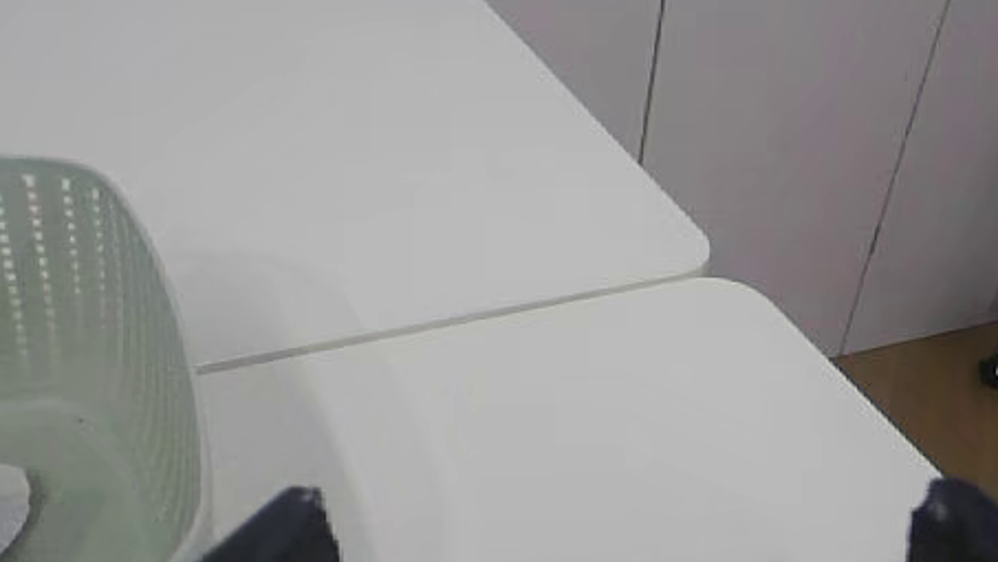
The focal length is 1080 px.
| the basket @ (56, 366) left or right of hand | Left |
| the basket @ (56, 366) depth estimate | 0.396 metres |
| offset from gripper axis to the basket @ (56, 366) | Left 0.201 metres, down 0.117 metres |
